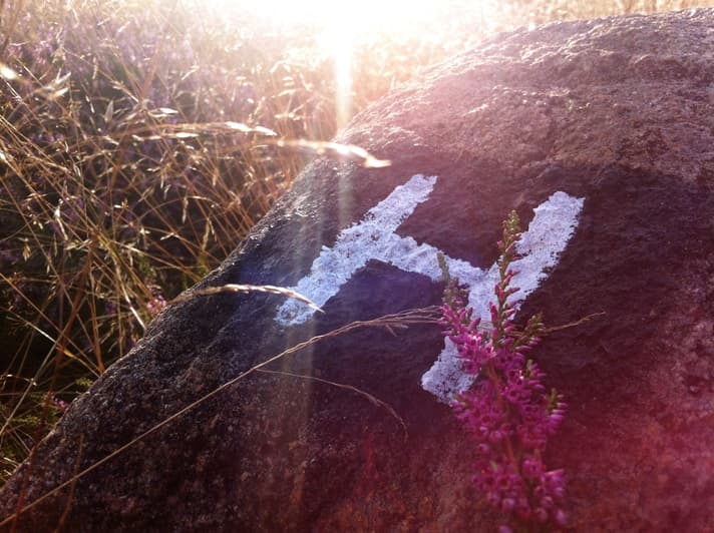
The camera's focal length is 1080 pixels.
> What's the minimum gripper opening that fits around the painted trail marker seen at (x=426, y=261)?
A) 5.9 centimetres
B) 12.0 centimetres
B
